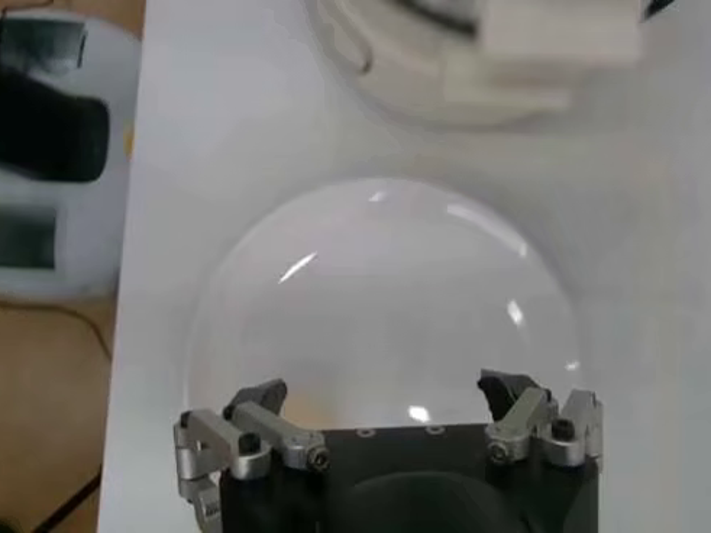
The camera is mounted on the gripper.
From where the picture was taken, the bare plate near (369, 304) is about 403 millimeters away.
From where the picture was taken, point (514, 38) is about 230 millimeters away.
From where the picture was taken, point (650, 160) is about 434 millimeters away.
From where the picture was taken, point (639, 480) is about 396 millimeters away.
